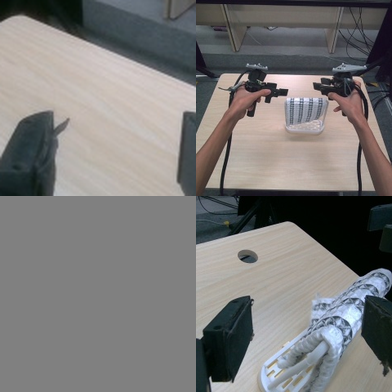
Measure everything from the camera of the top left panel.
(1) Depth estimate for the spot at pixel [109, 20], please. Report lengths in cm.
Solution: around 188.6 cm
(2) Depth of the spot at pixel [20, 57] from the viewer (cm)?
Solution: around 56.6 cm
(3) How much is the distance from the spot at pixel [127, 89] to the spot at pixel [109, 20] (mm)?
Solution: around 1449 mm
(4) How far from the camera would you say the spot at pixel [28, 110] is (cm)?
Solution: around 47.2 cm
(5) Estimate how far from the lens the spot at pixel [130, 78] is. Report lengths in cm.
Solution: around 51.0 cm
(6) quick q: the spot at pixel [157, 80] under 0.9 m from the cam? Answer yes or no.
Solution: yes
